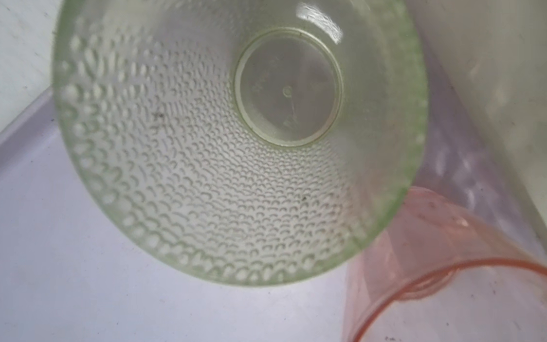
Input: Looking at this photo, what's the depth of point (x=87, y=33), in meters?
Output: Around 0.073 m.
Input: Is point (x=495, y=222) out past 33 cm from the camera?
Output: No.
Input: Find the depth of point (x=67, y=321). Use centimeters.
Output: Around 19.1 cm.
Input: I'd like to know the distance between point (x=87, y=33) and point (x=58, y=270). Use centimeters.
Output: Around 14.5 cm.
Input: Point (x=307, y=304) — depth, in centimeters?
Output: Around 17.1 cm.
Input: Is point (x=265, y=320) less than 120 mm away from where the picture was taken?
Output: No.
